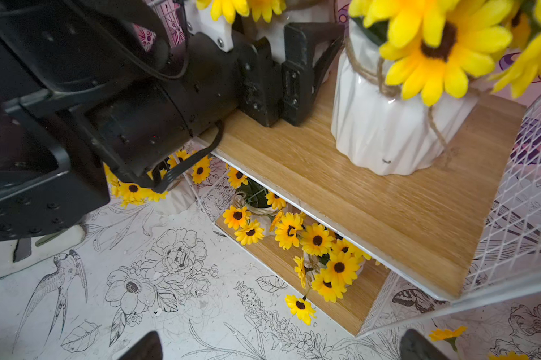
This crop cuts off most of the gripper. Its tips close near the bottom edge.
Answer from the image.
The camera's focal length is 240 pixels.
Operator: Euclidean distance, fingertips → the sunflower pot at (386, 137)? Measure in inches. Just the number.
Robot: 5.3
